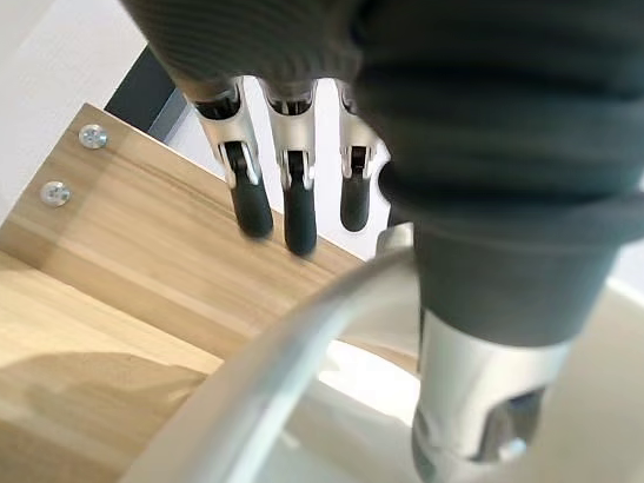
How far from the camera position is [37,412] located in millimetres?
77

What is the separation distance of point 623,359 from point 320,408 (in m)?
0.119

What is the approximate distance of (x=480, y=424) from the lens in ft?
0.224

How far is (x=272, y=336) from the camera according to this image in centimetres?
7.0

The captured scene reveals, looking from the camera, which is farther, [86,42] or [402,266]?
[86,42]

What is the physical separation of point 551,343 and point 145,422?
9.5 cm

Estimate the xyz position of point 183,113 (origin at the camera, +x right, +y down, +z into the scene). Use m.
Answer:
(-0.180, -0.166, 0.469)

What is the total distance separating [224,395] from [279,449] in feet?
0.173

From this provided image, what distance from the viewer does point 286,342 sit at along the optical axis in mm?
65

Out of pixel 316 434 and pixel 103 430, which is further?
pixel 316 434

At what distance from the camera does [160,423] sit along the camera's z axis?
9.4 centimetres

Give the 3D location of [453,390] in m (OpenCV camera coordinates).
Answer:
(0.025, 0.029, 0.067)

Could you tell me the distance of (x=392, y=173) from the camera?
0.198 feet

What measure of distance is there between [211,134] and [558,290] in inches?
4.22

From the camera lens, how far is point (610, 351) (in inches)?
5.36

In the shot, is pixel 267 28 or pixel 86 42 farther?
pixel 86 42

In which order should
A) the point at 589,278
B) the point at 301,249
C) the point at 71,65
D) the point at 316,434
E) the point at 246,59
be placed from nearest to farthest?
1. the point at 589,278
2. the point at 246,59
3. the point at 316,434
4. the point at 301,249
5. the point at 71,65

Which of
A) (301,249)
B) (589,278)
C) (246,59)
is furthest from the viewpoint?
(301,249)

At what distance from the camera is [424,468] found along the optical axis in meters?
0.083

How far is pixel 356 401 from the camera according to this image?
0.141 m

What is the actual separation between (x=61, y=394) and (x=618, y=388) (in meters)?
0.188

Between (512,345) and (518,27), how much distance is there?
4.7 centimetres

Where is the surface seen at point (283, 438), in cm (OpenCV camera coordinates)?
(-1.2, 6.1, 11.0)
